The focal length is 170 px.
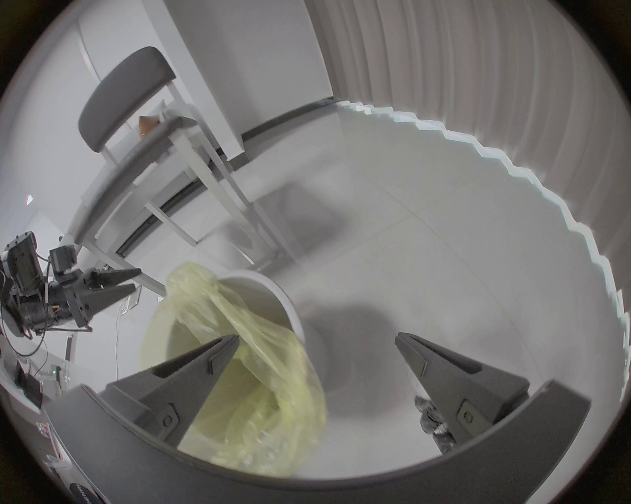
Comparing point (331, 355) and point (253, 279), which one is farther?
point (331, 355)

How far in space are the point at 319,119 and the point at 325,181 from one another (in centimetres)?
106.8

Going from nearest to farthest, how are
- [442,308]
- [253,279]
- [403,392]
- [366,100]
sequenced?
[253,279] < [403,392] < [442,308] < [366,100]

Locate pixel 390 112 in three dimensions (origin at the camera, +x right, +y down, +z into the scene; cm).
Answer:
(57.6, -107.3, 101.5)

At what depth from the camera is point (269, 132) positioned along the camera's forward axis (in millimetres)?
1469

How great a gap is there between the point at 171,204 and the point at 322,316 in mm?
1579

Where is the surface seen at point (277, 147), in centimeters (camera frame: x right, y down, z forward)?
(-28.0, -77.3, 112.0)

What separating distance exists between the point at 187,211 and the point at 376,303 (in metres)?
1.280

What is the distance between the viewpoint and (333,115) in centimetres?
130.1

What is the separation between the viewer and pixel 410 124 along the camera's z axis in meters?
0.856

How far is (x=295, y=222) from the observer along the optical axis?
0.597m

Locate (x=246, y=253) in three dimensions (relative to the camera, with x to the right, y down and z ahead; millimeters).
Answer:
(-247, 6, 584)

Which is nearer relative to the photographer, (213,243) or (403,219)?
(403,219)

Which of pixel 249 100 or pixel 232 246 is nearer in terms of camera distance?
pixel 232 246

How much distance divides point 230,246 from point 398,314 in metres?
0.620

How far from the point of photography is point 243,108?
4.208 feet

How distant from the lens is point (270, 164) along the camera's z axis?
0.962m

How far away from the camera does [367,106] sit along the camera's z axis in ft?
3.831

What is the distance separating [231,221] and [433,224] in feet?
2.618

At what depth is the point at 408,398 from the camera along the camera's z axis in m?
0.244

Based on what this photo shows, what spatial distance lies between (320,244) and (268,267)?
179 mm

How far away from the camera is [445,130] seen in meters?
0.723

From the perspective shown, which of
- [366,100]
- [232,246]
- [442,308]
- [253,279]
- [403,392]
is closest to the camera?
[253,279]
